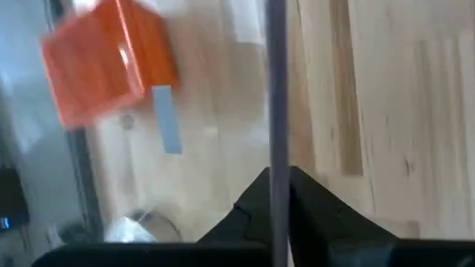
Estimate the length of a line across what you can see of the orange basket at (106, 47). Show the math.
Actual size ≈ 12.5 cm
Edge pixels: (87, 12), (126, 106)
Size in pixels = sqrt((126 - 87)^2 + (106 - 12)^2) = 102 px
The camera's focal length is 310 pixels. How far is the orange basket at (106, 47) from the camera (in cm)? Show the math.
Depth = focal length * actual size / size in pixels = 310 * 12.5 / 102 = 38.0 cm
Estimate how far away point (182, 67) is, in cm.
36.5
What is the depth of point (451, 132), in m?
0.246
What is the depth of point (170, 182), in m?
0.407
